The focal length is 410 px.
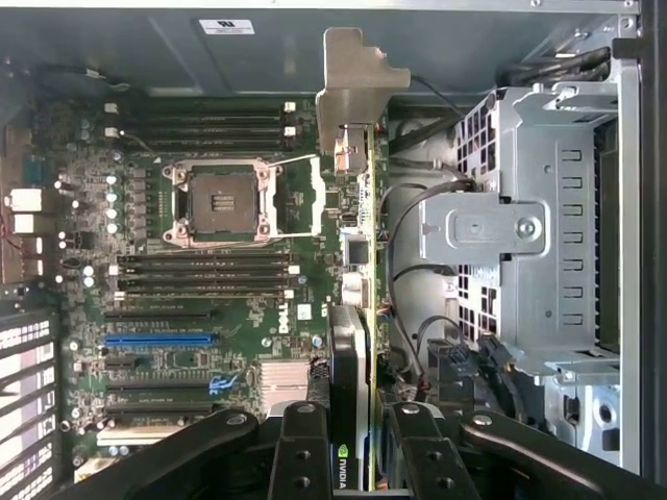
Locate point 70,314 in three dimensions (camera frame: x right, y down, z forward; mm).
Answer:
(-226, 51, 350)

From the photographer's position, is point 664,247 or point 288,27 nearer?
point 664,247

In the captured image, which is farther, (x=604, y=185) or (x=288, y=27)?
(x=604, y=185)

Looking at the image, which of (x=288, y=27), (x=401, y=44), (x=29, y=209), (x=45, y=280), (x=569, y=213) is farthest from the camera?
(x=45, y=280)

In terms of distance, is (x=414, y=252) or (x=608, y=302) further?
(x=414, y=252)

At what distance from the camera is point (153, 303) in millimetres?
351

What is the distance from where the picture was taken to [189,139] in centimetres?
35.0

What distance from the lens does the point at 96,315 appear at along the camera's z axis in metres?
0.351

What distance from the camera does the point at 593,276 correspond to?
0.922 ft

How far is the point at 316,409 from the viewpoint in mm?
106

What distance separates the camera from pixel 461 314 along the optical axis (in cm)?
36.2

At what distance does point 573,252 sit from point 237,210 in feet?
0.854

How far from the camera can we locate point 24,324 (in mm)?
309

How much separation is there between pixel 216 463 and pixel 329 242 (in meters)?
0.274

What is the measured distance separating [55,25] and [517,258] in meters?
0.318

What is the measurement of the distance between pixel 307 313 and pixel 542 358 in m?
0.184

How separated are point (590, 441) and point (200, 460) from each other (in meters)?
0.268

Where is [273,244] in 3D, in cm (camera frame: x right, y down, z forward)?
(-5.1, -0.9, 35.3)

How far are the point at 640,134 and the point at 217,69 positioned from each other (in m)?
0.274

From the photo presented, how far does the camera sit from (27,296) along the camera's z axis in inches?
13.03

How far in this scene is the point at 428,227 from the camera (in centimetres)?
27.9

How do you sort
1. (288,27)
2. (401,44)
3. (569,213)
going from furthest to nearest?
1. (569,213)
2. (401,44)
3. (288,27)

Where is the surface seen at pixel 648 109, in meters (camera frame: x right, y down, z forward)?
(0.166, -0.076, 0.213)
